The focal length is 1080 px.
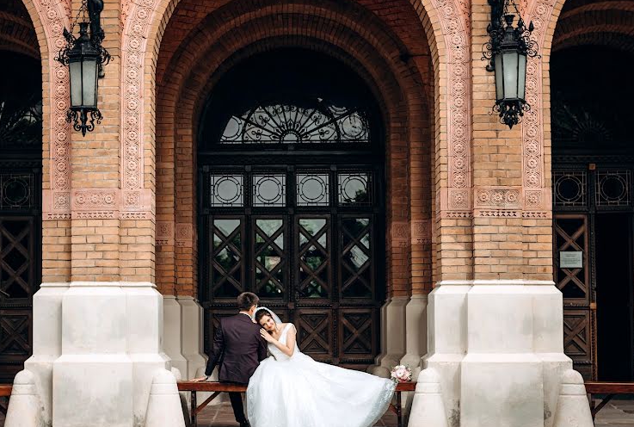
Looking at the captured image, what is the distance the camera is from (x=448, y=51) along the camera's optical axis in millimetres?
11555

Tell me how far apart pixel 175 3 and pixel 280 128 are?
3.78m

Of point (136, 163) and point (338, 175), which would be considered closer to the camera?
point (136, 163)

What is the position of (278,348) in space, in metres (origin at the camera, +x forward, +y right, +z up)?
(11.55, -0.41, -1.44)

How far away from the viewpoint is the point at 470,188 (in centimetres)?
1150

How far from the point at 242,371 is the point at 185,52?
4764 millimetres

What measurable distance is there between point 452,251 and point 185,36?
489 centimetres

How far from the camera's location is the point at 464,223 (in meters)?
11.5

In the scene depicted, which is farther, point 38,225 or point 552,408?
point 38,225

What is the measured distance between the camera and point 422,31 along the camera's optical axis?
14152 millimetres

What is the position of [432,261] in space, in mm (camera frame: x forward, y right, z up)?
(13069, 1393, -577)

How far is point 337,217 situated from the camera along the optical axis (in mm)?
15181

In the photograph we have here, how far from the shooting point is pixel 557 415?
10.9 meters

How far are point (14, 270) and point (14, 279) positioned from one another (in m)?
0.12

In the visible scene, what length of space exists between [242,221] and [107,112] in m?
4.15

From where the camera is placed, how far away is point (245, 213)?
15.1 m

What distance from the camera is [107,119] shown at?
11.3 m

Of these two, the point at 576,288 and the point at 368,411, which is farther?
the point at 576,288

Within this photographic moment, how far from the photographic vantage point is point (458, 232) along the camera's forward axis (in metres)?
11.5

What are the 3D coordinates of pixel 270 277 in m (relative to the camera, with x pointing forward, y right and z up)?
(15.10, -0.65, -0.89)

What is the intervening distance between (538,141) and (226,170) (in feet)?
16.9
